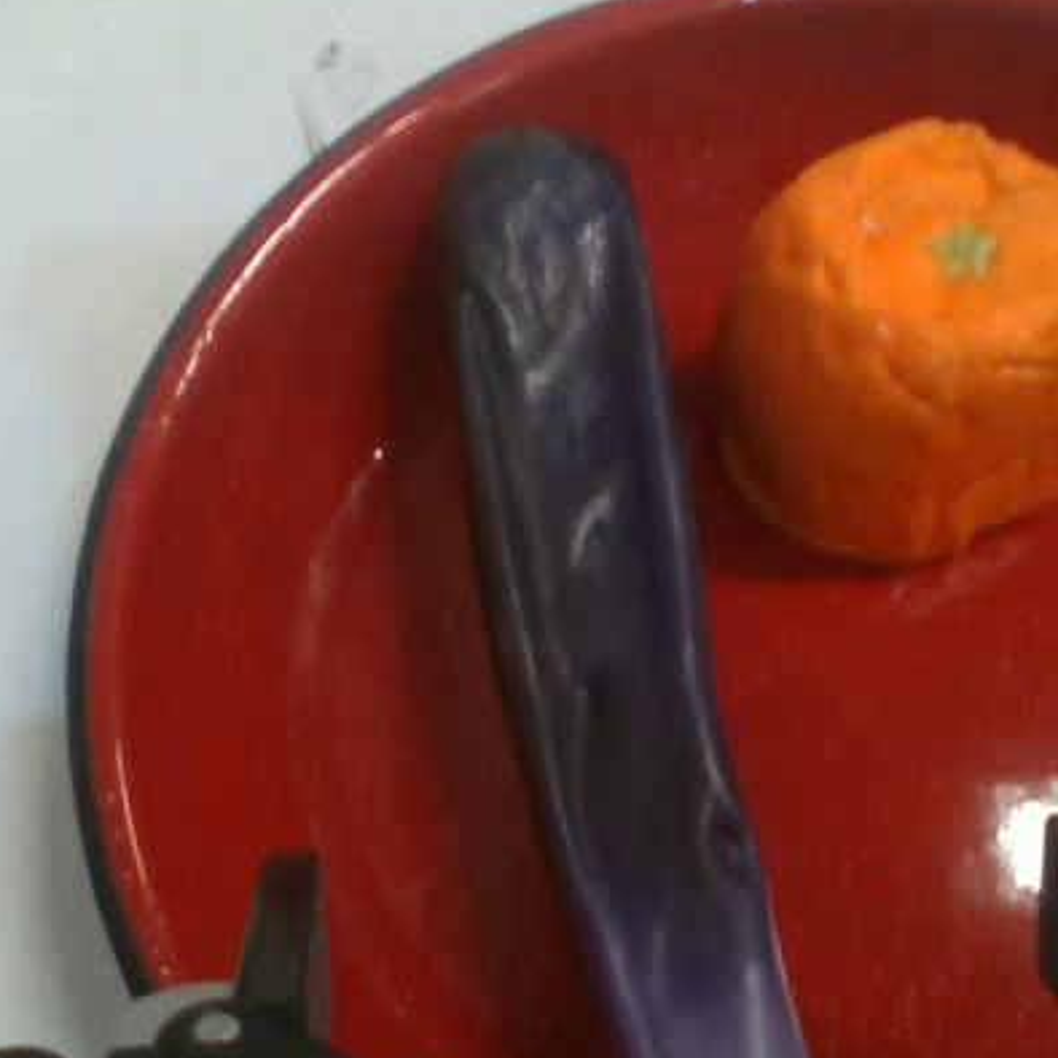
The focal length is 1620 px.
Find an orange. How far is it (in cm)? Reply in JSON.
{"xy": [927, 326], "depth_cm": 23.1}
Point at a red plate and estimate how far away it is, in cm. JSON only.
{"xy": [294, 664], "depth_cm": 27.0}
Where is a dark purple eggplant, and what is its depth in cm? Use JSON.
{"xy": [589, 554], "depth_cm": 24.0}
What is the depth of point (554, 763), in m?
0.232
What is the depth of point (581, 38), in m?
0.284
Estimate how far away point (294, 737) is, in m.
0.264
